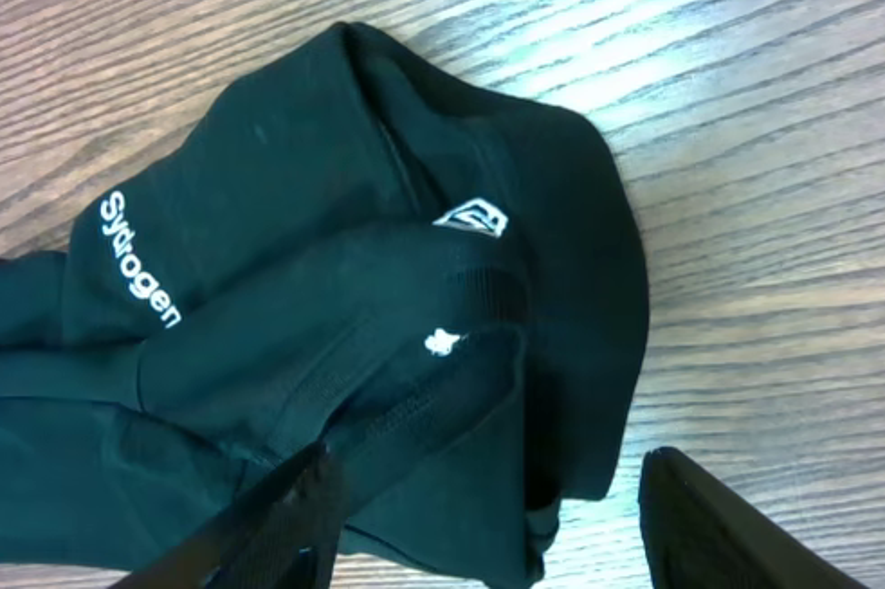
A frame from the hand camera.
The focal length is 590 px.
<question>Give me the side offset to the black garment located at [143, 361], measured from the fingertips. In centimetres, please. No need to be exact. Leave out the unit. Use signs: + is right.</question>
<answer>-14</answer>
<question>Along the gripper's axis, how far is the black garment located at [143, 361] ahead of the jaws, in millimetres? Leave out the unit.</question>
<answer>122</answer>
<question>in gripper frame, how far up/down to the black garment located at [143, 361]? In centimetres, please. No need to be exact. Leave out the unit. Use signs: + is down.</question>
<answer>6</answer>
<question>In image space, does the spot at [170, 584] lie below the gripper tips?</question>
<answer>yes</answer>
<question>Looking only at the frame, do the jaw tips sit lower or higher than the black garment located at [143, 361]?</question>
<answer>lower</answer>
